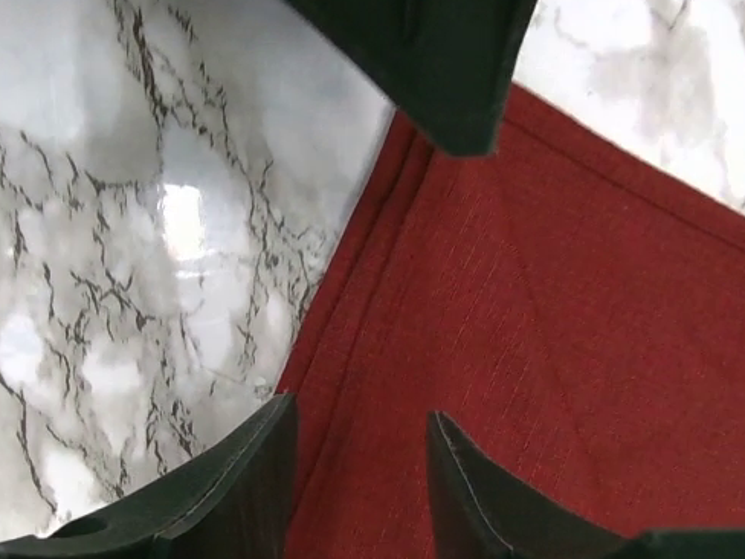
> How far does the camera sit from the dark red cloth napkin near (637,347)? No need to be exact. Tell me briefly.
Roughly 0.22 metres from the viewpoint.
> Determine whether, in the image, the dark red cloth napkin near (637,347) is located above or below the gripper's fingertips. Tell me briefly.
The dark red cloth napkin near (637,347) appears above the gripper's fingertips in the image.
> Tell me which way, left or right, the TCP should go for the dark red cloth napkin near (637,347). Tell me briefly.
Confirmed: right.
